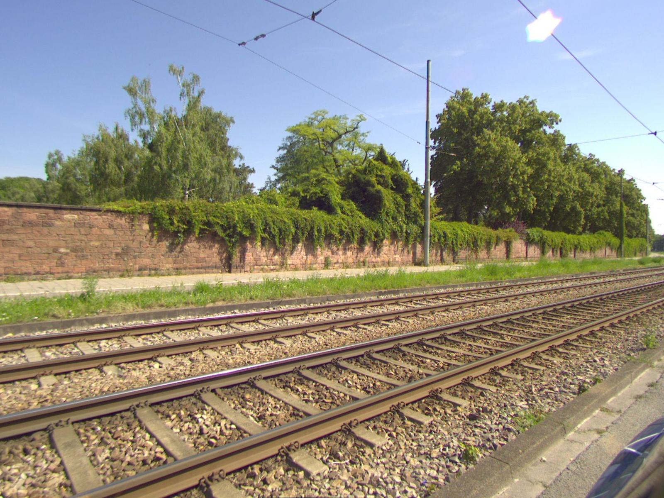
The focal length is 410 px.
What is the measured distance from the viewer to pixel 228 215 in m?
14.9

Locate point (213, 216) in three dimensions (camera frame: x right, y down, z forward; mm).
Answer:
(-4265, -1132, 14499)

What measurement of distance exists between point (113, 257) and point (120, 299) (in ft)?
18.2

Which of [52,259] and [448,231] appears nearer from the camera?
[52,259]

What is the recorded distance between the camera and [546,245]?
40.1 m

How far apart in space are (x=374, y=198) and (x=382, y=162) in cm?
334

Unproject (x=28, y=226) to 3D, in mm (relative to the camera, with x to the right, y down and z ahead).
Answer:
(-8453, -599, 10946)

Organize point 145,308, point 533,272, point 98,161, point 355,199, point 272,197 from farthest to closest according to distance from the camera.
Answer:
point 98,161
point 355,199
point 533,272
point 272,197
point 145,308

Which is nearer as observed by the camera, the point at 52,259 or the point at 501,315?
the point at 501,315

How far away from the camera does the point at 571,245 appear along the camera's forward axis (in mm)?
45723

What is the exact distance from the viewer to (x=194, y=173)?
28.7 metres

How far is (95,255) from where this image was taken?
1214 cm

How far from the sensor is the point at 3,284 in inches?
398

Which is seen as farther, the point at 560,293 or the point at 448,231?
the point at 448,231

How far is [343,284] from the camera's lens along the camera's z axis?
38.9ft

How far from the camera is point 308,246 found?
18211 millimetres

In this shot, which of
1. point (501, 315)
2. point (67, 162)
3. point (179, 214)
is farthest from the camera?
point (67, 162)

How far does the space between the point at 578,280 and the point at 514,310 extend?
40.4 ft

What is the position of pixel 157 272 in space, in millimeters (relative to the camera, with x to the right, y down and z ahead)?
(-5840, 773, 13406)

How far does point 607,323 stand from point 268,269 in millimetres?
11336

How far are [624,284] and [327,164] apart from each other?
25820 mm

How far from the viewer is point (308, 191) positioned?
62.4ft

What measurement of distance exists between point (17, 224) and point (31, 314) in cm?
584
